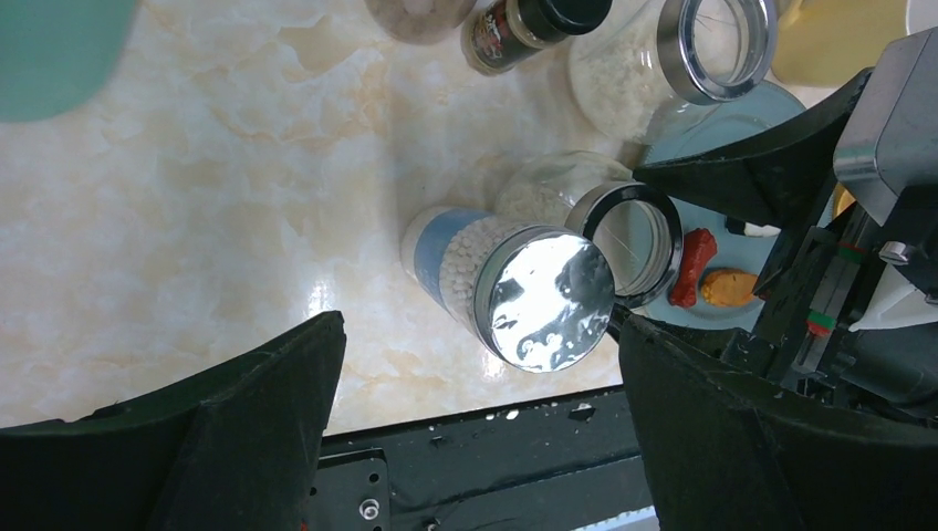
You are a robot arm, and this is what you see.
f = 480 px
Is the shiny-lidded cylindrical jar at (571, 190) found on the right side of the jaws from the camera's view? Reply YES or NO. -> YES.
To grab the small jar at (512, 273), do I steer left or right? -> Right.
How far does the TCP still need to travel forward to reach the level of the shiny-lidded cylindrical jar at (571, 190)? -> About 0.116 m.
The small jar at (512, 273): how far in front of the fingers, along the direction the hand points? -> About 0.029 m.
